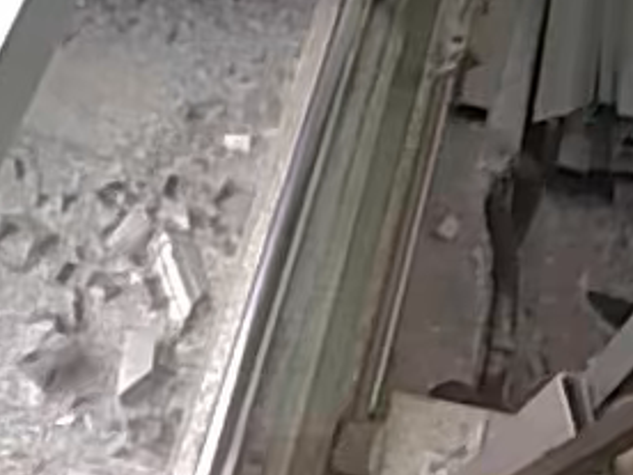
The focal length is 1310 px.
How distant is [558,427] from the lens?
88.1 centimetres

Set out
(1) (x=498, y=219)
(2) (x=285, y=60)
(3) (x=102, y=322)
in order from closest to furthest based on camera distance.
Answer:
(3) (x=102, y=322), (2) (x=285, y=60), (1) (x=498, y=219)

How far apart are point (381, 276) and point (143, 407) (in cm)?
23.9

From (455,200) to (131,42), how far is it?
381mm

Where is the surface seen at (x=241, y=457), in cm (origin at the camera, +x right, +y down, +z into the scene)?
(-5.5, 16.4, 98.1)

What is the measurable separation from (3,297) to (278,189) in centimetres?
26.1

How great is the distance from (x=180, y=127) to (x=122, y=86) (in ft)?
0.248

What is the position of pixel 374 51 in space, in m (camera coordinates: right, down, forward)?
(0.054, -0.167, 1.187)

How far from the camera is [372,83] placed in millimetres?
1167

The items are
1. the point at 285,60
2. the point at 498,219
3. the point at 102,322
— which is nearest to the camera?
the point at 102,322

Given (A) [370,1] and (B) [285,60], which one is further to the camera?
(B) [285,60]

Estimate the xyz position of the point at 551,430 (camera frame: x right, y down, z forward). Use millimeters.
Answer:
(162, 132, 886)

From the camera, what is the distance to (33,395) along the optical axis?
1.102m

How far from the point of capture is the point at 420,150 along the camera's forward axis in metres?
1.223

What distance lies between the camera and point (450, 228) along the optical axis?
1411mm

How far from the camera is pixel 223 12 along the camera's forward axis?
1.332m

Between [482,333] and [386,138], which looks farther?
[482,333]

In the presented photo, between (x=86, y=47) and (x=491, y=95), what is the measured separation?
0.505 meters

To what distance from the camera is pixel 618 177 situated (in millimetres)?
1561

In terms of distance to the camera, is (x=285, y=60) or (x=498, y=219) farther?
(x=498, y=219)

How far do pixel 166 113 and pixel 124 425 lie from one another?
0.326 meters

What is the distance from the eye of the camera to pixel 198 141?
1.245 meters

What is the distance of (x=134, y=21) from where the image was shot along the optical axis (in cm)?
133.0
